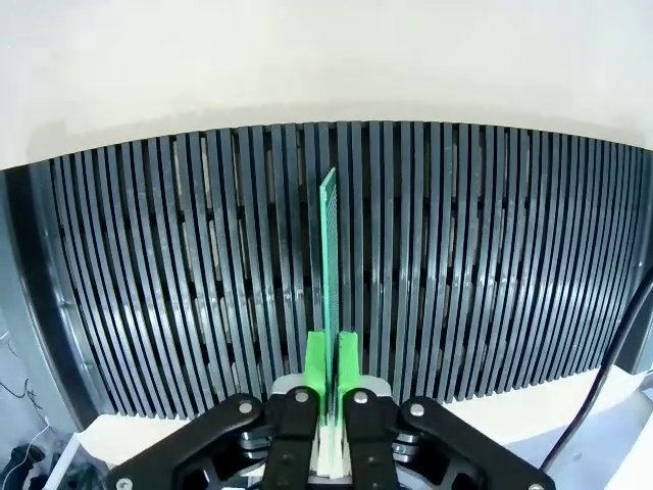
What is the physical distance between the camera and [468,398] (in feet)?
0.746

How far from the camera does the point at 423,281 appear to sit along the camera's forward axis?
0.657ft

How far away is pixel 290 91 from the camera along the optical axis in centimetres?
18.2

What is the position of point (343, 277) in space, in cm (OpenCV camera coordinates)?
(0.9, 1.2, 19.2)

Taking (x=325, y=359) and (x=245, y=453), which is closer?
(x=245, y=453)

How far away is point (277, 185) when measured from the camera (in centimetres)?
17.5

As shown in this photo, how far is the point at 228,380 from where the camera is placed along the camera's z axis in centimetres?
20.8

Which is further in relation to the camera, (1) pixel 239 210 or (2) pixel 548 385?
(2) pixel 548 385

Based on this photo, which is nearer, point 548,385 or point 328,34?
point 328,34

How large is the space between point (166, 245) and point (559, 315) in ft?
0.820

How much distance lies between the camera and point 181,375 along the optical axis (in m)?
0.204

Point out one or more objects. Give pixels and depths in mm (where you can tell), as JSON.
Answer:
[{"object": "BCB", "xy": [330, 240]}, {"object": "slotted rack", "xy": [479, 256], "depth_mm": 195}]

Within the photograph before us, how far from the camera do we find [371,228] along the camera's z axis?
185 mm

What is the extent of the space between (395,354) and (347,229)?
0.083m

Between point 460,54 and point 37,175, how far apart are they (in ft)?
0.834

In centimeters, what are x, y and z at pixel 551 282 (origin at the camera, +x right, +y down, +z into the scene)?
(14.4, 1.7, 20.2)

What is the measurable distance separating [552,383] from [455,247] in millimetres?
175

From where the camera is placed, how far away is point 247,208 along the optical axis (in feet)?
0.584
